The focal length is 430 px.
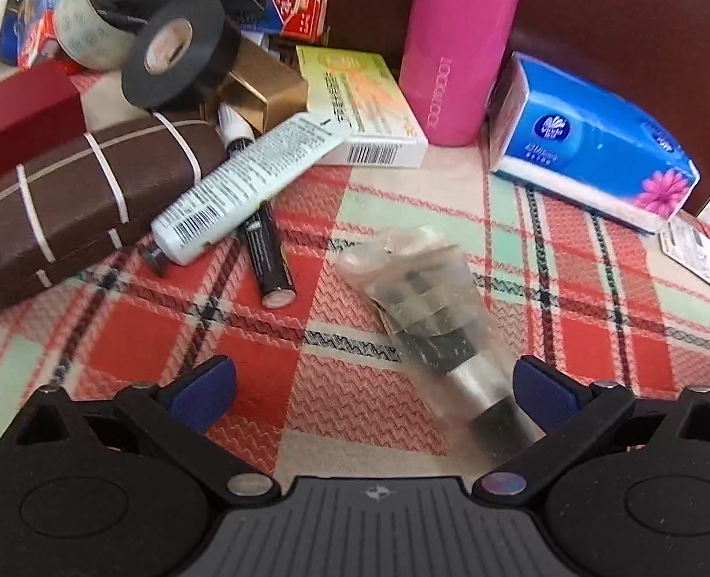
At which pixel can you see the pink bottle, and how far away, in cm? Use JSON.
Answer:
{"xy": [473, 7], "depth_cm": 19.7}

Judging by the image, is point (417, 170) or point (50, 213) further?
point (417, 170)

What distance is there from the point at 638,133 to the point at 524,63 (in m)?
0.09

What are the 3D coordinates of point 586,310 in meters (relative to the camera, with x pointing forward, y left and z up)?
(0.204, -0.121, -0.013)

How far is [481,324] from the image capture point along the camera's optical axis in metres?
0.17

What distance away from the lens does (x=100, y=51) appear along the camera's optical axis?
8.84 inches

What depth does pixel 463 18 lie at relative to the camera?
20.4cm

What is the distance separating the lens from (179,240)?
0.557ft

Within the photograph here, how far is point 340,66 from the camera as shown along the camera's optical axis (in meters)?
0.26

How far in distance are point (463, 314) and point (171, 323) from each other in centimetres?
11.8

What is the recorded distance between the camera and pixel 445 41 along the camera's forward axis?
219mm

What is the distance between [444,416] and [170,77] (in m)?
0.21

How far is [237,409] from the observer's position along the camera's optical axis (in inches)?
5.90

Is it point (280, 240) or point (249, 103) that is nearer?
point (280, 240)

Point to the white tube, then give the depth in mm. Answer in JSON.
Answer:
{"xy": [245, 189], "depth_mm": 181}

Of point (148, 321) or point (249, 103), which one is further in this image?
point (249, 103)

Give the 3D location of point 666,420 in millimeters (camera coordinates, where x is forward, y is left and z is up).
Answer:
(66, -60, -27)

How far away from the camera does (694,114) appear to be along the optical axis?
0.25m

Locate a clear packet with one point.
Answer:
(436, 308)

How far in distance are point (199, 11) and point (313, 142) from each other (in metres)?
0.11
